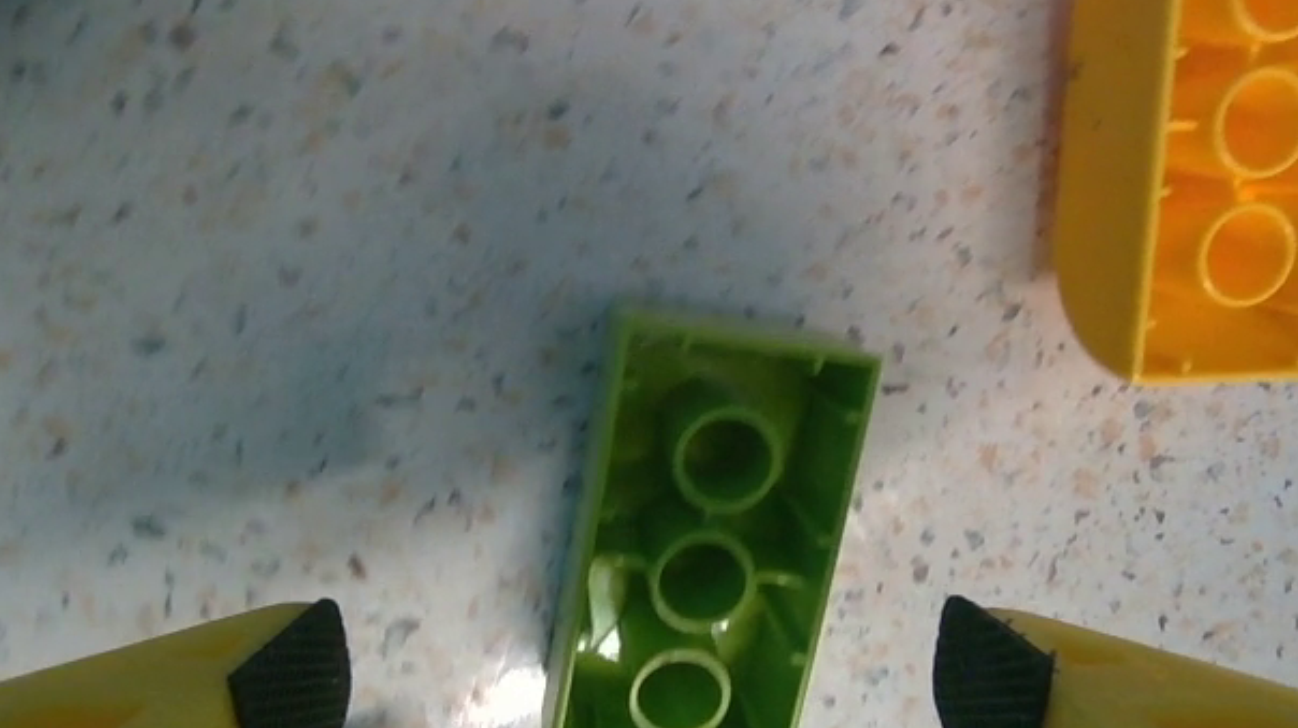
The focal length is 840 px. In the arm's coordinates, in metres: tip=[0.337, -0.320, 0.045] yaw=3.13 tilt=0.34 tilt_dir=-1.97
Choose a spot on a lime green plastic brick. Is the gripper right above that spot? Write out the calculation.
Lime green plastic brick: at (708, 656)
Going straight down, the gripper lands at: (630, 598)
Error right in the picture ≈ 0.009 m
Error up in the picture ≈ -0.008 m
Picture right, in the arm's axes = (cos(yaw), sin(yaw)) = (cos(3.13), sin(3.13)) = (-1.000, 0.012)
Picture up, in the arm's axes = (-sin(yaw), cos(yaw)) = (-0.012, -1.000)
Move = error right * picture right + error up * picture up = 0.009 * (-1.000, 0.012) + (-0.008) * (-0.012, -1.000) = (-0.009, 0.008) m
Target = tip + move = (0.337, -0.320) + (-0.009, 0.008) = (0.328, -0.312) m
Distance to move = sqrt((-0.009)^2 + 0.008^2) = 0.012 m
Lined up (within 0.02 m)? 0.012 < 0.02, so yes
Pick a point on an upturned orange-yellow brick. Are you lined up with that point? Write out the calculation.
Upturned orange-yellow brick: at (1202, 106)
Going straight down, the gripper lands at: (630, 598)
Error right in the picture ≈ 0.069 m
Error up in the picture ≈ 0.062 m
Picture right, in the arm's axes = (cos(yaw), sin(yaw)) = (cos(3.13), sin(3.13)) = (-1.000, 0.012)
Picture up, in the arm's axes = (-sin(yaw), cos(yaw)) = (-0.012, -1.000)
Move = error right * picture right + error up * picture up = 0.069 * (-1.000, 0.012) + 0.062 * (-0.012, -1.000) = (-0.070, -0.061) m
Target = tip + move = (0.337, -0.320) + (-0.070, -0.061) = (0.267, -0.381) m
Distance to move = sqrt((-0.070)^2 + (-0.061)^2) = 0.093 m
Lined up (within 0.02 m)? 0.093 >= 0.02, so no
